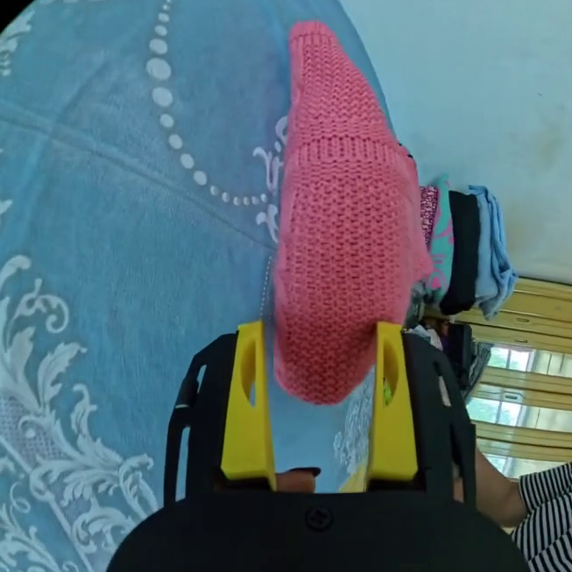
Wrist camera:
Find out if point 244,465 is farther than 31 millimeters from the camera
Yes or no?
Yes.
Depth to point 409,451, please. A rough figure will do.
55 millimeters.
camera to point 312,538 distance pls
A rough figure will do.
34 millimeters.
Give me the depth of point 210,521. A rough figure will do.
38 millimeters.
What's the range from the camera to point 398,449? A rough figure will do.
56 millimeters.
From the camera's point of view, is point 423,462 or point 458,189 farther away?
Point 458,189.
